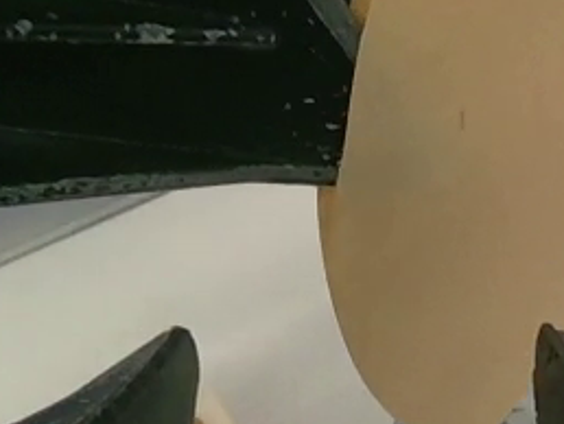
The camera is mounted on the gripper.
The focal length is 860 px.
**the depth at point <420, 241>? Use a full sentence.**
Point <420, 241> lies at roughly 153 mm from the camera.

**Distance of point <521, 361> from the lens? Use a full sentence.**
From the look of it, point <521, 361> is 184 mm from the camera.

**Estimate how far point <221, 33> lies from point <420, 241> in the physical scene. Use a full sentence.**
A straight line from point <420, 241> to point <221, 33> would be 56 mm long.

**How far apart, point to point, are point <38, 219> and point <521, 361>? Use a full sentence.**
The distance of point <38, 219> from point <521, 361> is about 579 mm.

**What depth does the camera see point <490, 252> at? Use a full sentence.**
Seen from the camera, point <490, 252> lies at a depth of 160 mm.

